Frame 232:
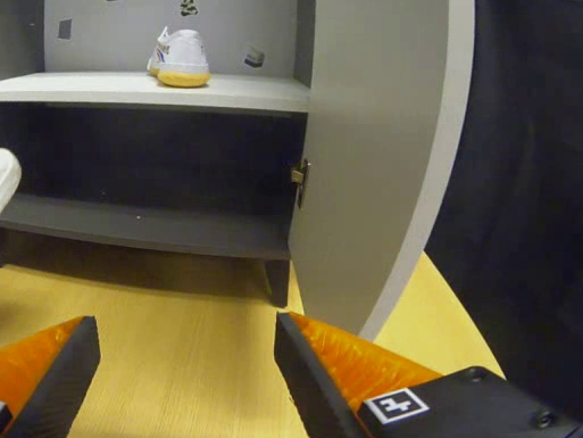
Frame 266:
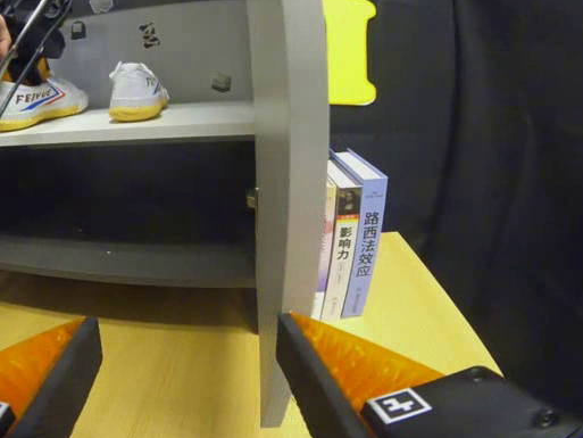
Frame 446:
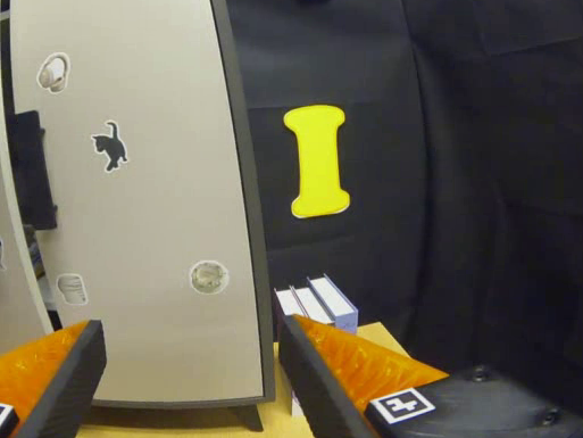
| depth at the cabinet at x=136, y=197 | 0.35 m |
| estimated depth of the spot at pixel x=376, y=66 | 0.89 m |
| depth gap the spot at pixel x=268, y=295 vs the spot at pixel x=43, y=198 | 0.13 m |
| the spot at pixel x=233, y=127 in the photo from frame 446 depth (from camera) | 0.37 m |
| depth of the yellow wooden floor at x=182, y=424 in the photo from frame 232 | 0.33 m |
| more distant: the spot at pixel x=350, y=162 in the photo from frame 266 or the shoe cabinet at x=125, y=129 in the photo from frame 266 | the spot at pixel x=350, y=162 in the photo from frame 266 |
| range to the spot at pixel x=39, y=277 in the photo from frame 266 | 0.56 m |
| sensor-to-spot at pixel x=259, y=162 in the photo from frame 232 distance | 0.69 m |
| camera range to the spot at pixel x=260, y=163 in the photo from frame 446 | 0.83 m |
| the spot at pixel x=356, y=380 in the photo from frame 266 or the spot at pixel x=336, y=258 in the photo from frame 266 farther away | the spot at pixel x=336, y=258 in the photo from frame 266 |
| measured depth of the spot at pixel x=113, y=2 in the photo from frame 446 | 0.29 m |
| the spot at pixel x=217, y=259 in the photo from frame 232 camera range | 0.62 m |
